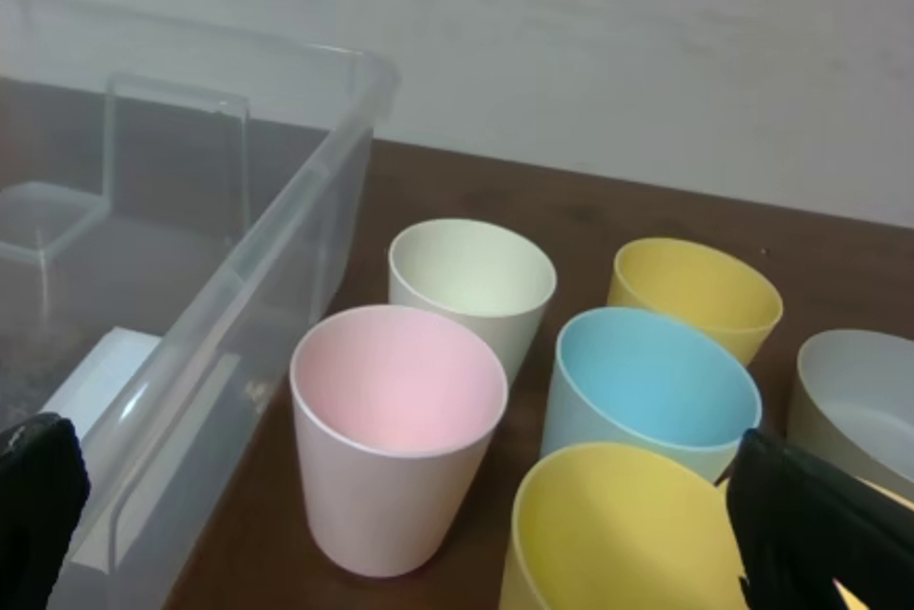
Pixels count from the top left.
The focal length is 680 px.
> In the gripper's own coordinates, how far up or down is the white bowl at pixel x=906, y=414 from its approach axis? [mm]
down by 171 mm
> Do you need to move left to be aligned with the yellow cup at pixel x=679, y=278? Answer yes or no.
no
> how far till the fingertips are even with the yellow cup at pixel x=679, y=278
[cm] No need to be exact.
about 24 cm
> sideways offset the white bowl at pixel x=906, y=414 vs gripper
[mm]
right by 276 mm
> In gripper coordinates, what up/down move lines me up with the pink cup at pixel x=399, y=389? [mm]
down by 107 mm
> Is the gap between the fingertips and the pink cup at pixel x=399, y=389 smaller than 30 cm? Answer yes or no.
yes
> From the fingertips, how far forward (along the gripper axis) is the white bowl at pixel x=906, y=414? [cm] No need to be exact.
about 22 cm
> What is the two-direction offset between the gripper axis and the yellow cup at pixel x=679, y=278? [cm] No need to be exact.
right by 15 cm, down by 10 cm
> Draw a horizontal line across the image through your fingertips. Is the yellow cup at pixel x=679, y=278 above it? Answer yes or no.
yes
